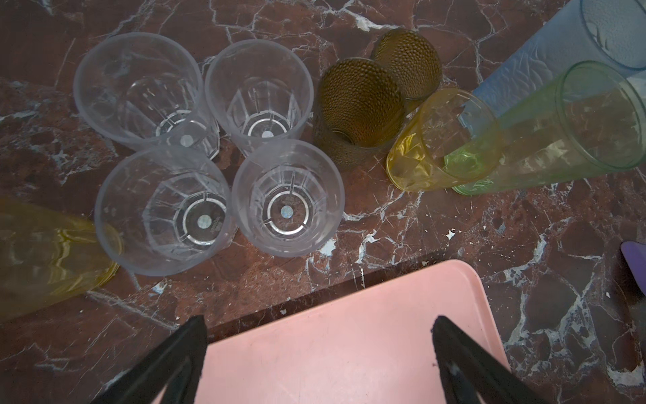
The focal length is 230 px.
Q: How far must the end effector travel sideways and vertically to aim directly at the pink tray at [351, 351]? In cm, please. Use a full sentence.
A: To aim the arm at the pink tray, jog it 3.3 cm to the right and 15.1 cm down.
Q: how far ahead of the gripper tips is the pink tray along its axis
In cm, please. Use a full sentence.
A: The axial distance from the jaws to the pink tray is 8.6 cm.
